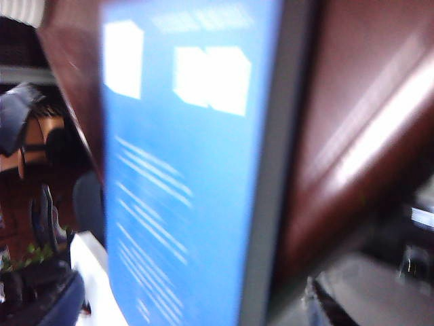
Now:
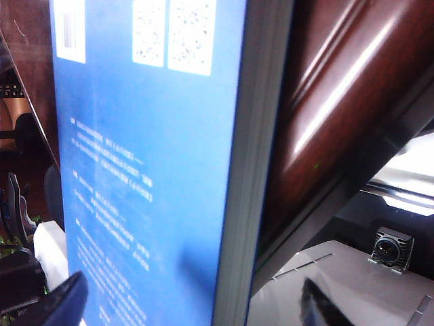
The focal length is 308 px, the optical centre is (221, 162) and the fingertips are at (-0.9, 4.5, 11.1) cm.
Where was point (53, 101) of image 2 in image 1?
[98, 122]
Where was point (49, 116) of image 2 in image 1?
[93, 134]
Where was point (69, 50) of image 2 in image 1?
[124, 87]
